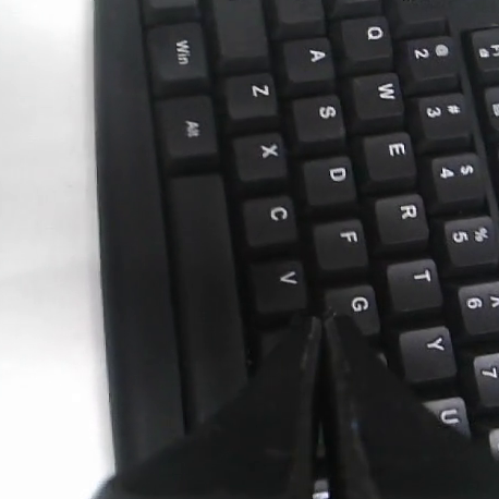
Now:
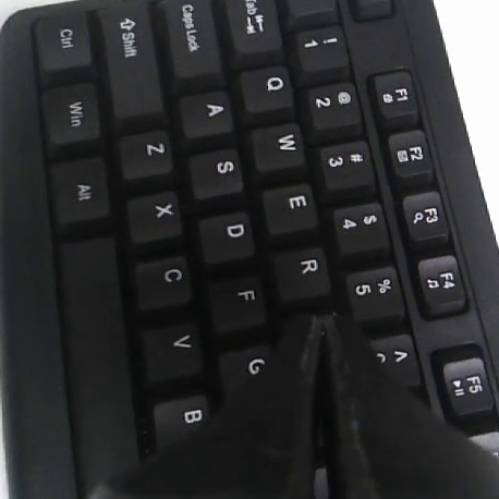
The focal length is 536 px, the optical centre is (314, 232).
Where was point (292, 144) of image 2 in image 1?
[391, 93]
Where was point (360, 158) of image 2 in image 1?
[457, 109]
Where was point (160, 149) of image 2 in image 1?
[265, 91]
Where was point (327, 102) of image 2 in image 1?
[425, 54]
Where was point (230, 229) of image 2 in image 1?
[332, 172]
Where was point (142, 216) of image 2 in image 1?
[248, 155]
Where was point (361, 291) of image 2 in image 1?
[458, 238]
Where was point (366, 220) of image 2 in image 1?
[463, 170]
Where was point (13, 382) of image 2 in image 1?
[118, 311]
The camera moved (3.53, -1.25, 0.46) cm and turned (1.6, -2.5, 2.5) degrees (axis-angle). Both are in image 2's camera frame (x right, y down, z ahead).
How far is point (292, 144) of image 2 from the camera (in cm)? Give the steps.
Match in image 1: (391, 93)
Lens distortion: small
Corrected for the turn = (391, 93) rotated by (-1.6, 2.5, -2.5) degrees = (409, 104)
Parallax in x = 409 - 292 = 117 px
Pixels from centre = 409 - 314 = 95 px
Depth = (focal length × move right - pixels from centre × move ahead) / parallax = (536 × 3.53 - 95 × 0.46) / 117 = (1892.08 - 43.7) / 117 = 1848.38 / 117 = 15.8 cm
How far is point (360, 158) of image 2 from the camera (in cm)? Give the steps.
Match in image 1: (457, 109)
Lens distortion: small
Corrected for the turn = (457, 109) rotated by (-1.6, 2.5, -2.5) degrees = (476, 117)
Parallax in x = 476 - 360 = 116 px
Pixels from centre = 476 - 314 = 162 px
Depth = (focal length × move right - pixels from centre × move ahead) / parallax = (536 × 3.53 - 162 × 0.46) / 116 = (1892.08 - 74.52) / 116 = 1817.56 / 116 = 15.7 cm
